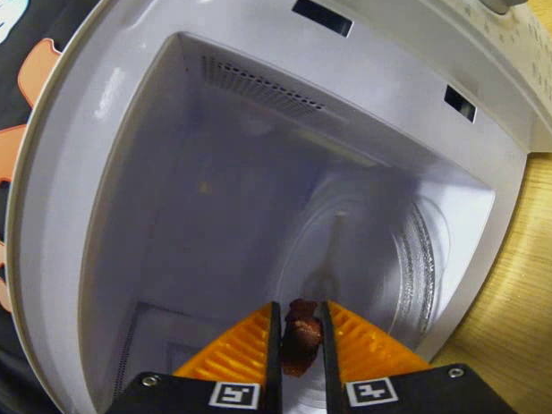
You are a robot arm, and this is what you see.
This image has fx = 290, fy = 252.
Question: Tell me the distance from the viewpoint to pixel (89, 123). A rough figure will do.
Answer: 3 inches

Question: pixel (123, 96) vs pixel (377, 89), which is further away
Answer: pixel (377, 89)

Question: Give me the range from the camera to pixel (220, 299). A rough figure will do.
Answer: 13 inches

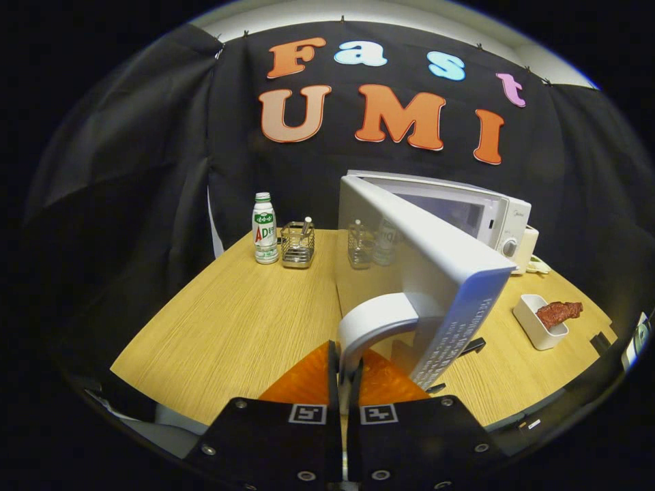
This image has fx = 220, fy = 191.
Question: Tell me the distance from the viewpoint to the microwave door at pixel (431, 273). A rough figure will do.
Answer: 4 inches

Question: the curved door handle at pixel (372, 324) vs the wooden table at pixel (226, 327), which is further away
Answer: the wooden table

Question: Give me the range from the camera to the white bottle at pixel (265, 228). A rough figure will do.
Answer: 20 inches

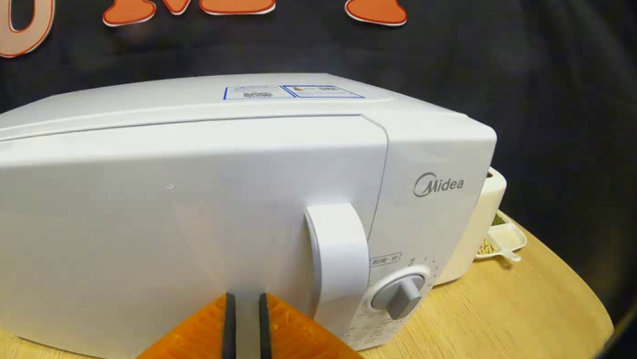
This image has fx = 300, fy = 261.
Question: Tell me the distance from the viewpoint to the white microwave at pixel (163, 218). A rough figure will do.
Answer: 4 inches

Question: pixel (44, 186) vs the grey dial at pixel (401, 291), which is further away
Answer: the grey dial at pixel (401, 291)

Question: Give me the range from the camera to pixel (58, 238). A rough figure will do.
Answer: 4 inches

